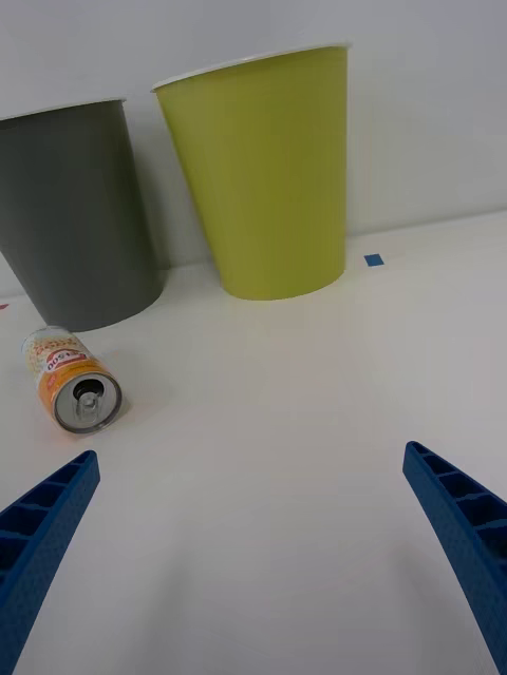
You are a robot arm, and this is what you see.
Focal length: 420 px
How broad is the can seen at column 68, row 381, in cm? Roughly is fine. Tell me briefly. -> Around 5 centimeters across.
what depth is the yellow-green bin seen at column 264, row 165 at
(in cm) Roughly is fine. Tell me briefly. -> 39 centimeters, roughly.
depth check: the can seen at column 68, row 381 vs the gray bin seen at column 73, row 216, which is farther
Tell me briefly. -> The more distant is the gray bin.
